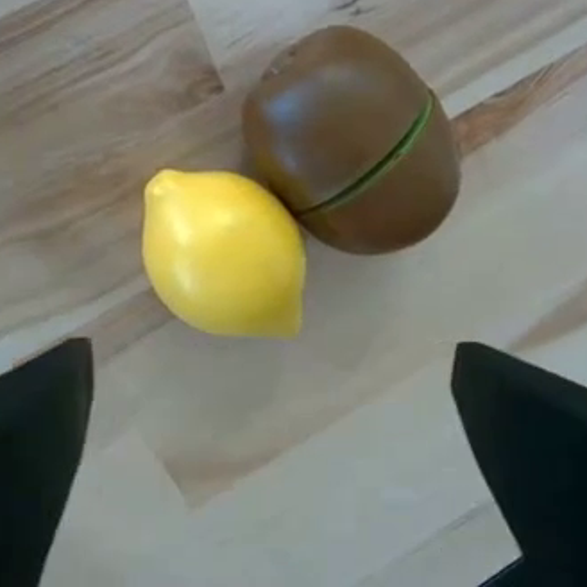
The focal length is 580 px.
in the cam frame, jaws up or down toward the lemon
=> up
Which way is the kiwi from the fingertips, left or right, and how far?
=> right by 2.4cm
Work out how far left or right the lemon is from the claw.
=> left by 0.9cm
